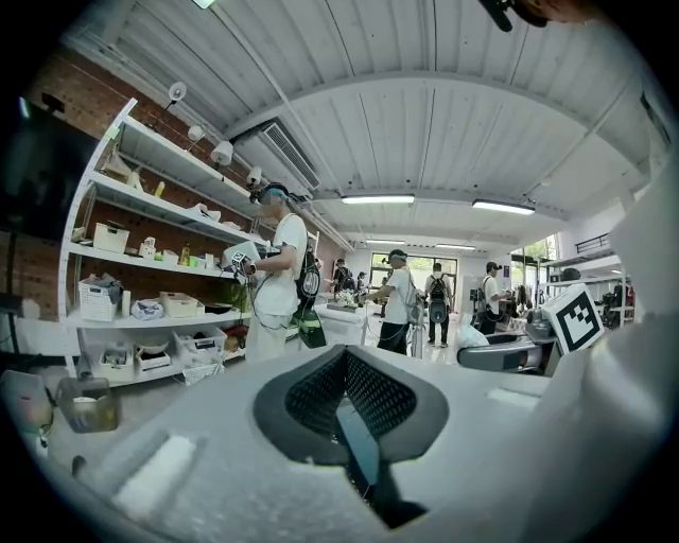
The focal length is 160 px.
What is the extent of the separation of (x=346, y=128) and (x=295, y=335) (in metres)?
3.31

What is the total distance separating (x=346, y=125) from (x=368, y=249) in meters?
3.91

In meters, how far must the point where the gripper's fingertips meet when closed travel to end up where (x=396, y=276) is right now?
1.67

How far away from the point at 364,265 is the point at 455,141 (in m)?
4.08

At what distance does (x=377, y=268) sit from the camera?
4.99 meters

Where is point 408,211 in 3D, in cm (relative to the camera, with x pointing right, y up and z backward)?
(155.4, 131.5, -341.9)

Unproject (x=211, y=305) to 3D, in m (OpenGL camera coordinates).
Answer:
(-1.378, -0.399, -1.410)

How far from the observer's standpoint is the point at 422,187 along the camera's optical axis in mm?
2468

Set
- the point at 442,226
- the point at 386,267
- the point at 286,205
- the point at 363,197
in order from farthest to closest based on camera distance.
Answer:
the point at 386,267
the point at 442,226
the point at 363,197
the point at 286,205

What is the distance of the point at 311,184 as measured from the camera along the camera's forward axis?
2411mm

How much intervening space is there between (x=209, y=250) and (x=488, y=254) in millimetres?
7722

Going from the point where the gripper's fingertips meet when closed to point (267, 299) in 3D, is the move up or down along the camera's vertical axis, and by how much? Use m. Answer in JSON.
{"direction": "down", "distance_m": 0.141}

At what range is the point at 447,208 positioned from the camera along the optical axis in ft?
9.58

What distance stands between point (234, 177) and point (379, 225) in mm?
3750

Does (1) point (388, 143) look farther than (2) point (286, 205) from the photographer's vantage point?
Yes

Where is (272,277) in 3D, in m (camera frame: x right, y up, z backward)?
(-0.438, -0.056, -0.967)

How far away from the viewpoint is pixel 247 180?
61.13 inches

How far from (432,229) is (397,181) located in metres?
2.29

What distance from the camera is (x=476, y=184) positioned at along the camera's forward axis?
1.98 meters

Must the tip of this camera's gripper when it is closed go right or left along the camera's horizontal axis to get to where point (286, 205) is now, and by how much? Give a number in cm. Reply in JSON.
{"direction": "left", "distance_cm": 39.5}

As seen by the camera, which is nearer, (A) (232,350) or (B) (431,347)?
(A) (232,350)

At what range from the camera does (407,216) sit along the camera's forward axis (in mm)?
3685

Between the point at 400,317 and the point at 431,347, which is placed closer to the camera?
the point at 400,317

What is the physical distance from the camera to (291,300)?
1.00 metres

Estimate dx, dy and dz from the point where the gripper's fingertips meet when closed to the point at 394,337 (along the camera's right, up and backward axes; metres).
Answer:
(0.539, -0.668, -1.436)

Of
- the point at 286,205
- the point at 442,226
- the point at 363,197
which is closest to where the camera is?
the point at 286,205

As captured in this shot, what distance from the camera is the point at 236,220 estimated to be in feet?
6.40
